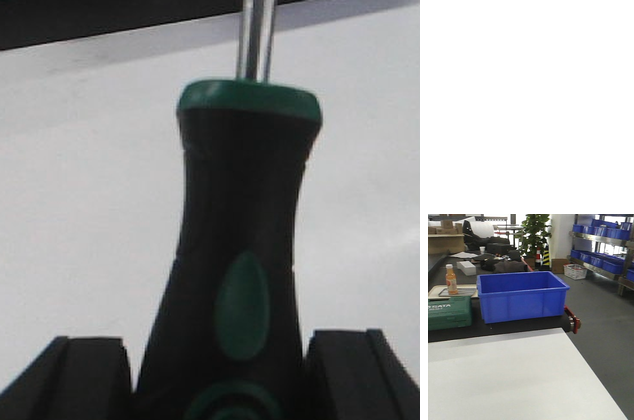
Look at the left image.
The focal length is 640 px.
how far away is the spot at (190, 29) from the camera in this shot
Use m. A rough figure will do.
0.83 m
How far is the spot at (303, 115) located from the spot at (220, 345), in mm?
39 mm
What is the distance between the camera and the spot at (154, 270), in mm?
577 mm
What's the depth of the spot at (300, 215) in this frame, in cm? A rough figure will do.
62 cm
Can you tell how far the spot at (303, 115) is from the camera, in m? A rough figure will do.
0.10 m
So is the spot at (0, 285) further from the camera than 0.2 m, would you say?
yep
